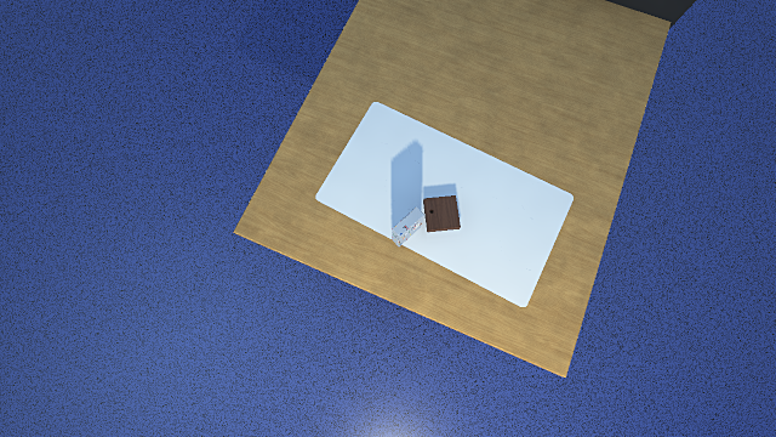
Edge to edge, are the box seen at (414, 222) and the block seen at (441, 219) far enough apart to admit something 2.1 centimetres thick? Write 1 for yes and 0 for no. 0
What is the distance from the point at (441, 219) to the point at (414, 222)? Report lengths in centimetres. 11.5 centimetres
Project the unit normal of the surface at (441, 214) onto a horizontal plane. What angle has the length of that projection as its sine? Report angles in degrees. 0°
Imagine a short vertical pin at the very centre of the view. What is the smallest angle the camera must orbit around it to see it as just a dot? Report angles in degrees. 15°
